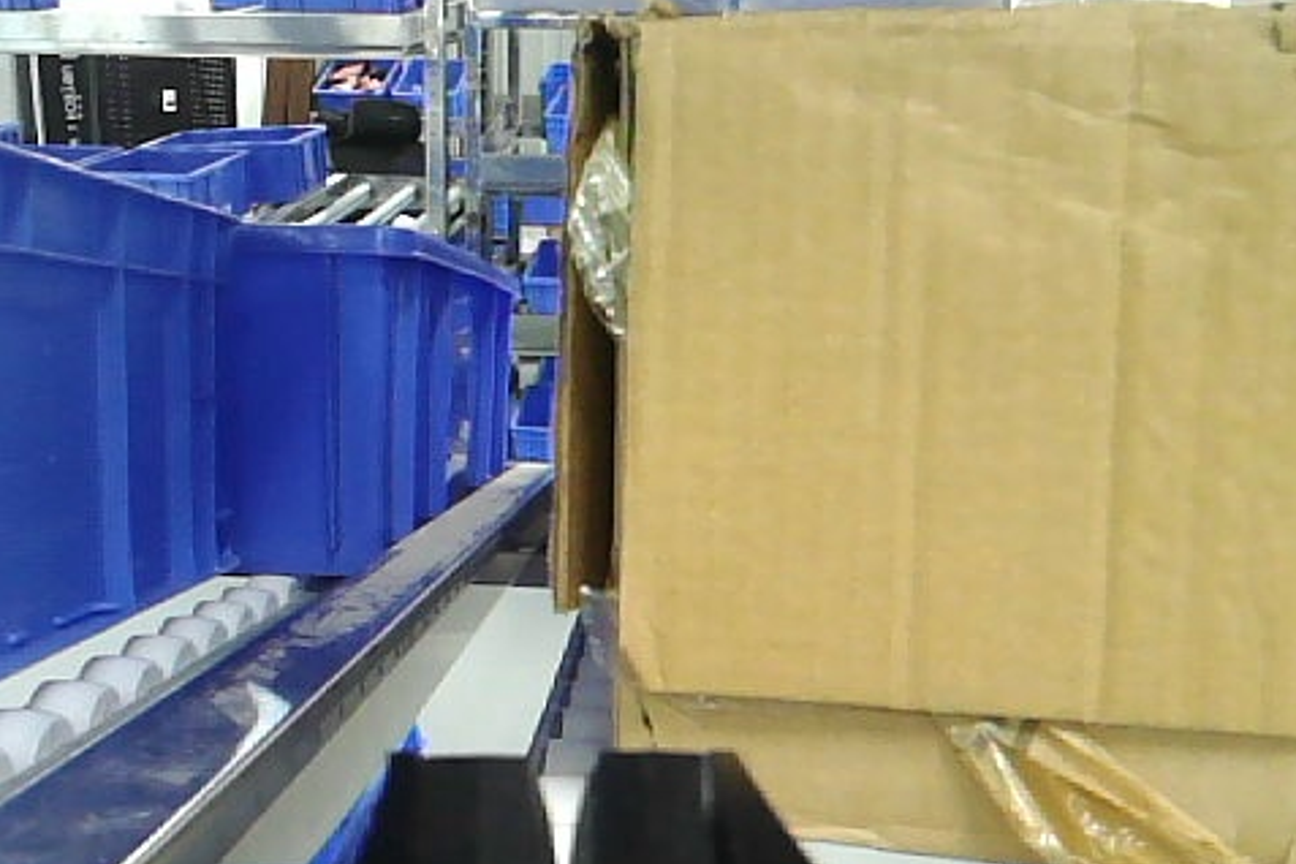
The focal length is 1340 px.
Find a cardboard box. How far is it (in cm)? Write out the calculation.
Location: (1017, 379)
Edges: (993, 12), (993, 857)
Span in pixels = 857 - 12 = 845 px
True span: about 19.0 cm
Depth = focal length * true span / span in pixels = 1340 * 19.0 / 845 = 30.1 cm
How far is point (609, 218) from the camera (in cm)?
31.5
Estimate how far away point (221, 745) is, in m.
0.307
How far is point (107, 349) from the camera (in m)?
0.480
